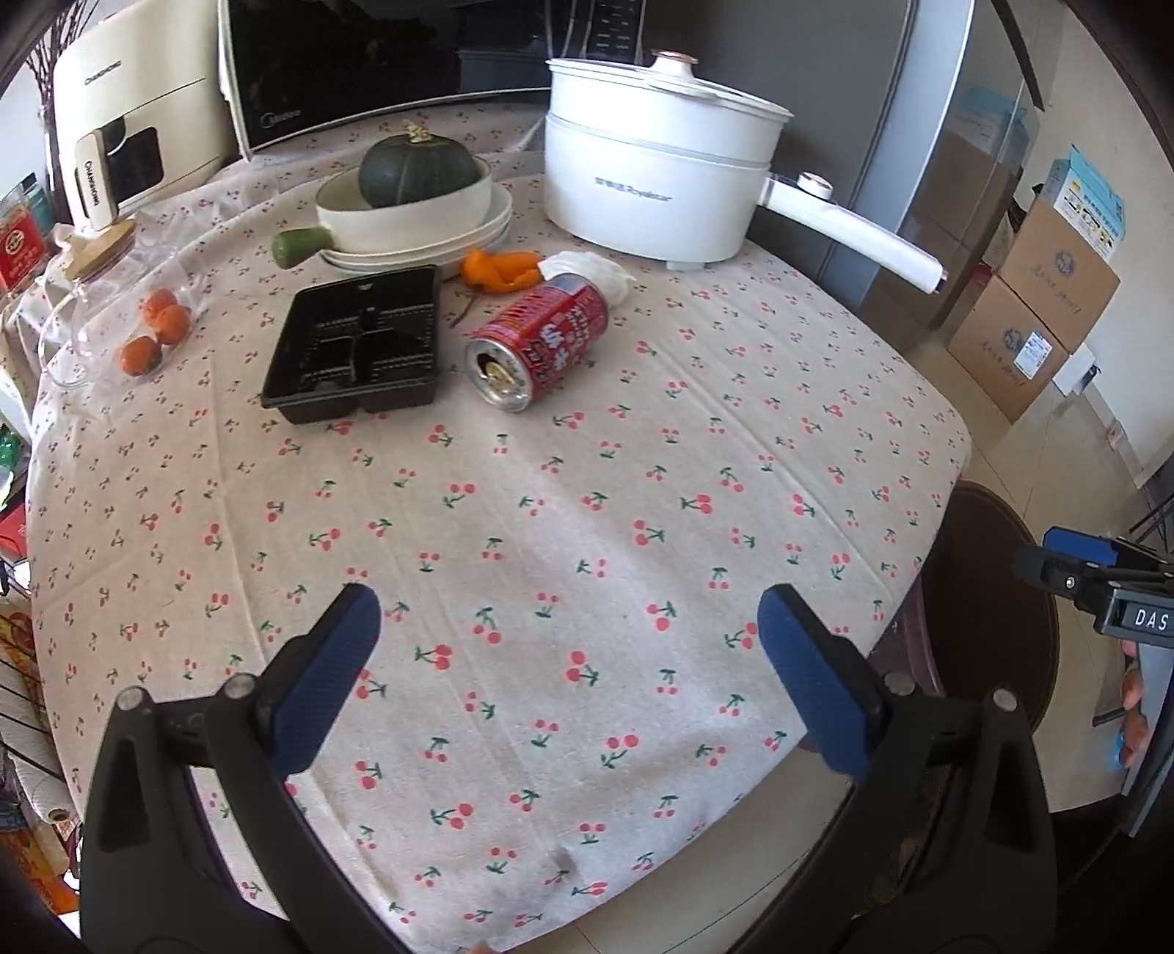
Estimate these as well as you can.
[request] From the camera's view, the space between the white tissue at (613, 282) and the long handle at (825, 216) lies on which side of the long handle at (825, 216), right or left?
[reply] Left
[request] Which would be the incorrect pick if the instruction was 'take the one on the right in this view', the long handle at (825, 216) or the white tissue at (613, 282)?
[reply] The white tissue
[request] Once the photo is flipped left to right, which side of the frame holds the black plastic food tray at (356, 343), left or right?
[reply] Right
